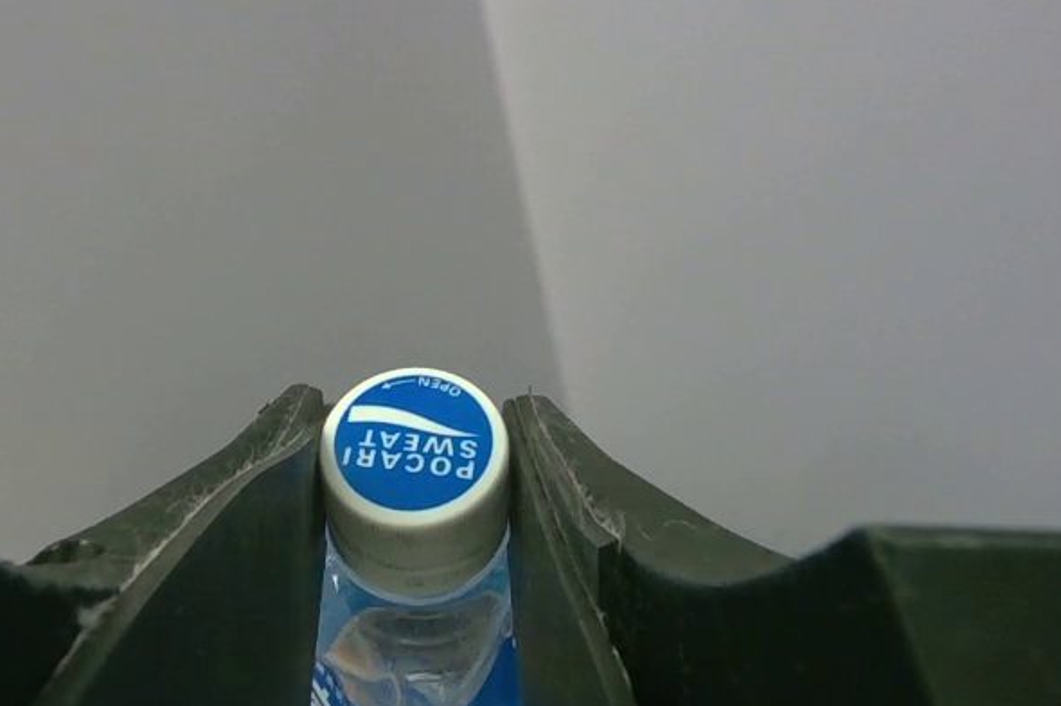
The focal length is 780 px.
Is the white cap small enough across to fit a 6 cm opening? yes
How far does the camera sit from the white cap, in centimeters? around 11.8 cm
Between the blue-labelled bottle at pixel (414, 674) and the white cap at pixel (414, 435), how far is it, in centimeters? around 4.9 cm
